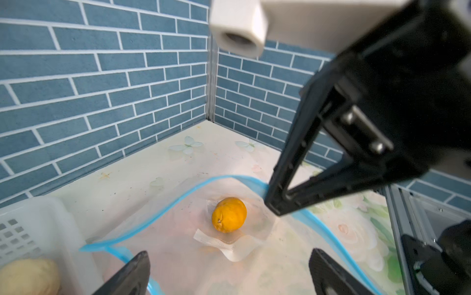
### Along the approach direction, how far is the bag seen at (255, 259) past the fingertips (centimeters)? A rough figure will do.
14cm

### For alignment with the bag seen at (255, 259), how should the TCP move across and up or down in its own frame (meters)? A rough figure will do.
right: 0.05m, down: 0.21m

